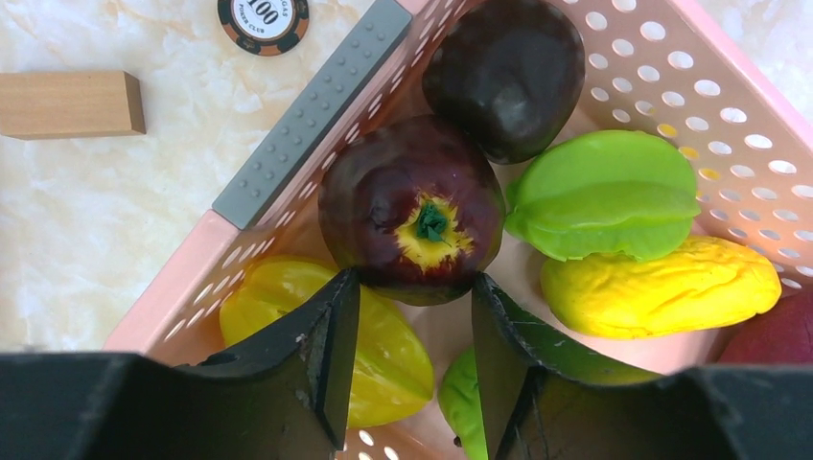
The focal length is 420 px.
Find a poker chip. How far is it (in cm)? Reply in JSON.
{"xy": [264, 24], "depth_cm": 18.7}
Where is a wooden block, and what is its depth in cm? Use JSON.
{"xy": [58, 104], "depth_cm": 16.8}
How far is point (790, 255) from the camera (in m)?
0.193
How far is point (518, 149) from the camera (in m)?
0.162
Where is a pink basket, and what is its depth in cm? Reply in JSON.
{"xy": [676, 86], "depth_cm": 15.6}
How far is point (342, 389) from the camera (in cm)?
11.4
